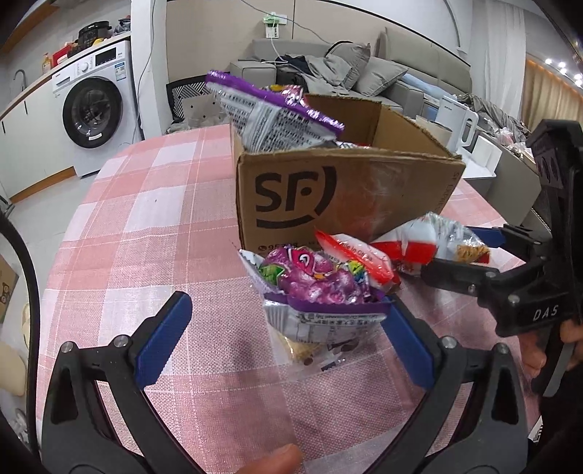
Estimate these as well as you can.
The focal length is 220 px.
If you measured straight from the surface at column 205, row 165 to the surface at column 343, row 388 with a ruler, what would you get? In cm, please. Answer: Around 36.6 centimeters.
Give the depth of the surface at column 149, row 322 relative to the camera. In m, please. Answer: The camera is 0.076 meters from the surface at column 149, row 322.
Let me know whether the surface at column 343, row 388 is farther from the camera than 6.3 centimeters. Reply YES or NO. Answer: YES
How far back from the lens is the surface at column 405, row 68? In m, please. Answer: The surface at column 405, row 68 sits about 1.517 meters away.
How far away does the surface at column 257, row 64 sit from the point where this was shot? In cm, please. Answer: Maybe 119.7 centimeters.
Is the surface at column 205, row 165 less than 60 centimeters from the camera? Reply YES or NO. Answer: YES
